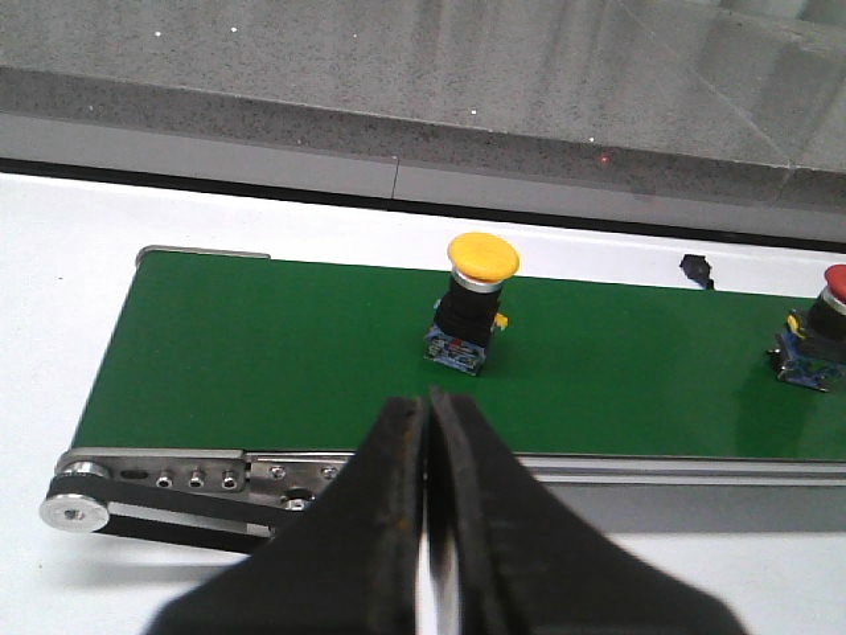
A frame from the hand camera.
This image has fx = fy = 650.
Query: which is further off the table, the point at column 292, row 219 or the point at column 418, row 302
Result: the point at column 418, row 302
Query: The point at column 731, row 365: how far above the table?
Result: 6.8 cm
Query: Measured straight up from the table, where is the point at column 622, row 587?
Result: 27.2 cm
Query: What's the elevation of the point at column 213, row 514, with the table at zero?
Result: 5.3 cm
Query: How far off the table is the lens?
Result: 32.7 cm
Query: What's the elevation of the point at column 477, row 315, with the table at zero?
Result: 10.9 cm
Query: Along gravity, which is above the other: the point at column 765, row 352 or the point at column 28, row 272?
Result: the point at column 765, row 352
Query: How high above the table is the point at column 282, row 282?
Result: 6.7 cm
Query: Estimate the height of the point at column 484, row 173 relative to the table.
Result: 4.9 cm
